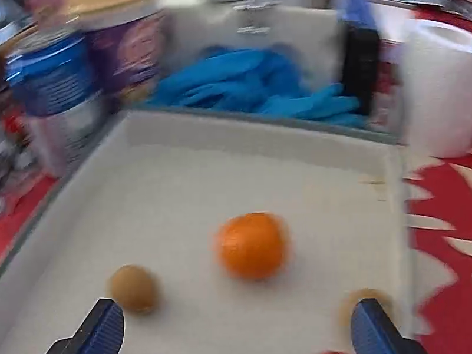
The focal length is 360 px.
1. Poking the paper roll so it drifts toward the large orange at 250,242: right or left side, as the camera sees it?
right
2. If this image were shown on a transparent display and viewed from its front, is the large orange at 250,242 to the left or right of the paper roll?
left
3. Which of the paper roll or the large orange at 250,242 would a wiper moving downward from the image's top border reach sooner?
the paper roll
